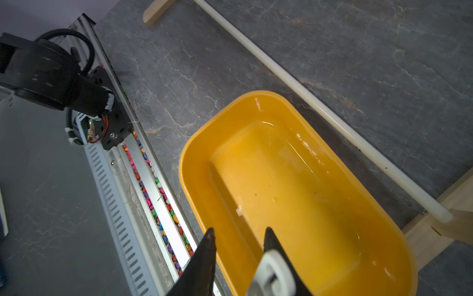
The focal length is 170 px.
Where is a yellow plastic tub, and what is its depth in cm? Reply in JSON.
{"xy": [263, 175], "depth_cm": 24.9}
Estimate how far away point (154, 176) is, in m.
0.31
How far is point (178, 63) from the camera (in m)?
0.34
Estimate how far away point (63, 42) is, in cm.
45.9
